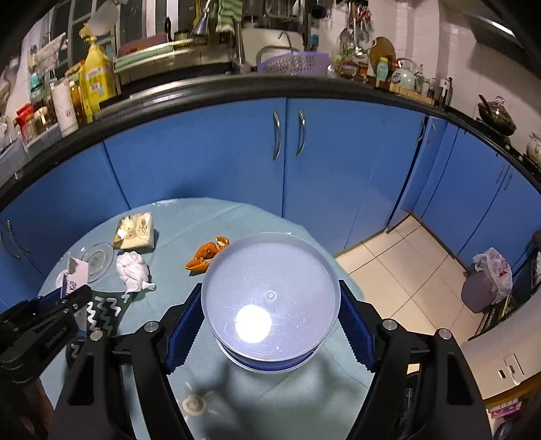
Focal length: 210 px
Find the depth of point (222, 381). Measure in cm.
15.8 cm.
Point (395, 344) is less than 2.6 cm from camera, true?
No.
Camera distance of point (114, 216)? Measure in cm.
34.8 cm.
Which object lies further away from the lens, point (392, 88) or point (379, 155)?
Point (379, 155).
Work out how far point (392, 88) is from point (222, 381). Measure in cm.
83.1 cm.
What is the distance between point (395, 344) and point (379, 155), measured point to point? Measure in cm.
73.7 cm.
